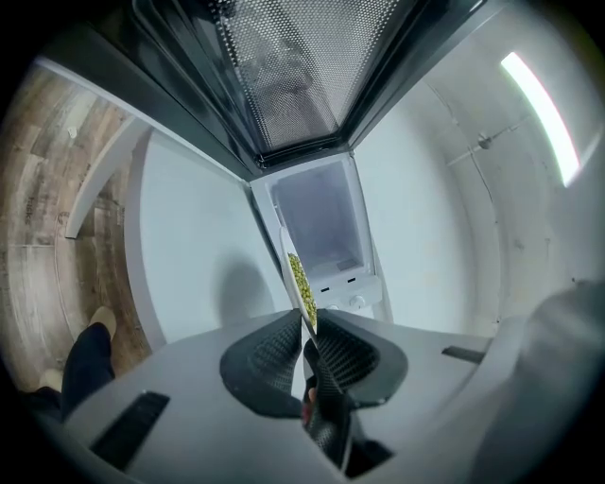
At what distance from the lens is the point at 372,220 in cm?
129.2

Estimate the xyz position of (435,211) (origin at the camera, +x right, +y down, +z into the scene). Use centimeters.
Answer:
(153.4, -35.1, 130.1)

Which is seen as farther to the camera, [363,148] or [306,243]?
[363,148]

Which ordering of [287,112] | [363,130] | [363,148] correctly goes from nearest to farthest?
[287,112] < [363,130] < [363,148]

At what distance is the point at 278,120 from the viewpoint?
0.14 metres

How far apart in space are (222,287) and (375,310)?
1.68m

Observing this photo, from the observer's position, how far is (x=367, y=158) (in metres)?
1.25

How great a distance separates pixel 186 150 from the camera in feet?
0.35

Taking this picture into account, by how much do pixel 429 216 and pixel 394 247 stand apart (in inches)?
23.82

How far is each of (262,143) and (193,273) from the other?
0.19 m

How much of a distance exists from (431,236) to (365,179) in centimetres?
101.9

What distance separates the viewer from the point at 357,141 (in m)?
0.22

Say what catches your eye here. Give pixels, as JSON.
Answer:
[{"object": "plate", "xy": [302, 279]}]

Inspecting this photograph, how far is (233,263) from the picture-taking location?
0.16 m

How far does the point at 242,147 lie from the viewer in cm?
15.1

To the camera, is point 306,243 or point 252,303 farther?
point 306,243

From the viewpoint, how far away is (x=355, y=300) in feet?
1.19

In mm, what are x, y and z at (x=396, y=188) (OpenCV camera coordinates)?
(957, -545, 1276)
